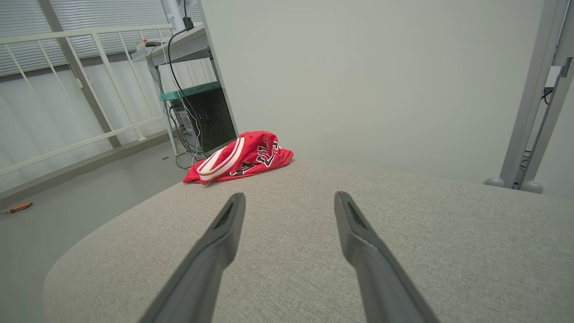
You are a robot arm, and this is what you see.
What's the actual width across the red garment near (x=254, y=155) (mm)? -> 79 mm.
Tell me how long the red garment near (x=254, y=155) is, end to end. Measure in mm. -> 214 mm.
